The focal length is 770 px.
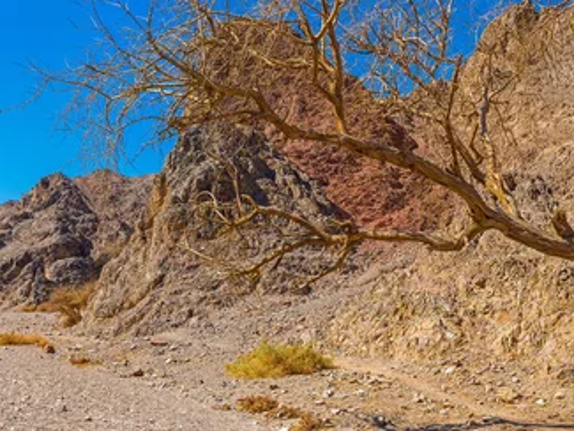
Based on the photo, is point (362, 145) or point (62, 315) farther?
point (62, 315)

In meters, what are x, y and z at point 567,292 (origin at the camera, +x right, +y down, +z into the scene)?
(4.30, 1.18, 11.84)

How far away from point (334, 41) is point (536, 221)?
30.9 ft

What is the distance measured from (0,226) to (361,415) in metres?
56.3

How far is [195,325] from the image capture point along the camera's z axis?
19052 millimetres

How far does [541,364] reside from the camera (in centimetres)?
1087

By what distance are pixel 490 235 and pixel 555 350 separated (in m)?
5.02

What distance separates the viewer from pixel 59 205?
58.1m

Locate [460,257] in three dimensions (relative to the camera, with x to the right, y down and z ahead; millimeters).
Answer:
(3443, 826, 15336)

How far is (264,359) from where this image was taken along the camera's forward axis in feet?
42.7

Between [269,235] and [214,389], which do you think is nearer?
[214,389]

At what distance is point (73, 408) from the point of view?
937cm

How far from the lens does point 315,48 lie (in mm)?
7495

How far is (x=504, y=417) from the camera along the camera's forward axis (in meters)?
9.08

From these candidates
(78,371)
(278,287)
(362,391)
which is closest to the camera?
(362,391)

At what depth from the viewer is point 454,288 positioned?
1431cm

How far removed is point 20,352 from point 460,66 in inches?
494

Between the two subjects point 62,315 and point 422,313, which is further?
point 62,315

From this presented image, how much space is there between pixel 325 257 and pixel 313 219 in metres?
2.41

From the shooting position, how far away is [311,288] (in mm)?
20157

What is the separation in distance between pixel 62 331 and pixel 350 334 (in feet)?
38.9

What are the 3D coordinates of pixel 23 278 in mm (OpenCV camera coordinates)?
(-16199, 3858, 46877)

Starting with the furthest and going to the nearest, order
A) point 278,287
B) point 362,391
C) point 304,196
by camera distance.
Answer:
point 304,196, point 278,287, point 362,391
